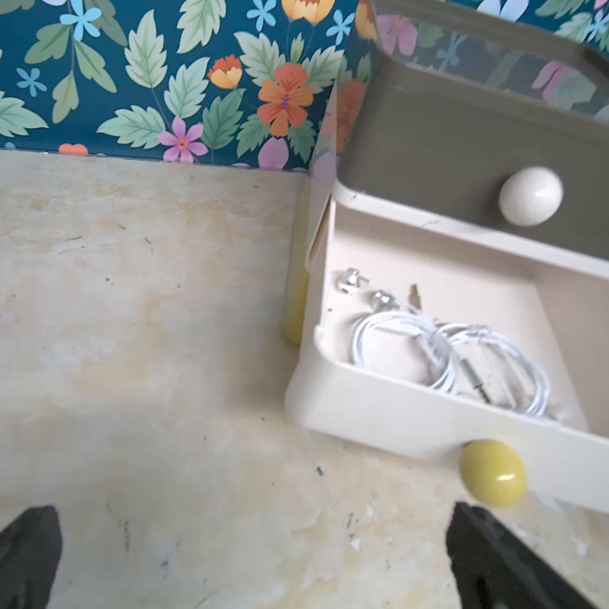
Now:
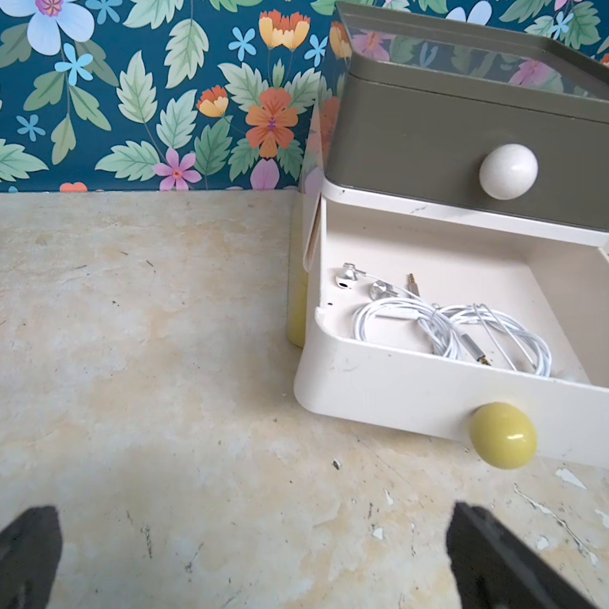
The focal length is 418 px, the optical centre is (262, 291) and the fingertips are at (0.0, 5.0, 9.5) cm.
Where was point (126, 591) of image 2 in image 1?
[100, 584]
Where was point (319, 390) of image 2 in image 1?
[310, 408]
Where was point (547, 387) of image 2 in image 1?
[543, 431]
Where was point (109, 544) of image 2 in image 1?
[87, 535]
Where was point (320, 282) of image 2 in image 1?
[322, 288]
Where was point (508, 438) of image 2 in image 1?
[497, 478]
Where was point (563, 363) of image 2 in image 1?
[560, 394]
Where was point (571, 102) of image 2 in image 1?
[607, 131]
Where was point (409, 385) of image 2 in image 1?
[402, 413]
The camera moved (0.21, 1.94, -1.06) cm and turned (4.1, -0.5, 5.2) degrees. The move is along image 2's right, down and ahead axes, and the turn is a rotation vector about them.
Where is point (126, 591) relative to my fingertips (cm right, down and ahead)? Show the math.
In image 1: (100, 584)
Lens distortion: small
With the camera's turn undone = (100, 584) rotated by (-4.1, 0.5, -5.2) degrees = (125, 644)
Parallax in y = 644 − 591 = 53 px
Pixels from centre = 644 − 291 = 353 px
Depth = (focal length × move down − pixels from centre × move ahead) ÷ parallax = (418 × 1.94 − 353 × (-1.06)) ÷ 53 = (810.92 − (-374.18)) ÷ 53 = 1185.1 ÷ 53 = 22.4 cm
Right of the camera ≈ -7.2 cm
Down from the camera ≈ 15.1 cm
Offset = (right, down, depth) − fingertips = (-7.2, 15.1, 22.4) − (0.0, 5.0, 9.5) = (-7.2, 10.1, 12.9) cm
If I closed now, would that point be between the fingertips? no
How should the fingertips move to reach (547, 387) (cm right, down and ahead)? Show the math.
In image 1: (543, 431)
Lens distortion: small
With the camera's turn undone = (543, 431) rotated by (-4.1, 0.5, -5.2) degrees = (569, 439)
Parallax in y = 439 − 387 = 52 px
Pixels from centre = 439 − 291 = 148 px
Depth = (focal length × move down − pixels from centre × move ahead) ÷ parallax = (418 × 1.94 − 148 × (-1.06)) ÷ 52 = (810.92 − (-156.88)) ÷ 52 = 967.8 ÷ 52 = 18.6 cm
Right of the camera ≈ 12.7 cm
Down from the camera ≈ 4.0 cm
Offset = (right, down, depth) − fingertips = (12.7, 4.0, 18.6) − (0.0, 5.0, 9.5) = (12.7, -1.0, 9.1) cm
If I closed now, would that point be between the fingertips? no
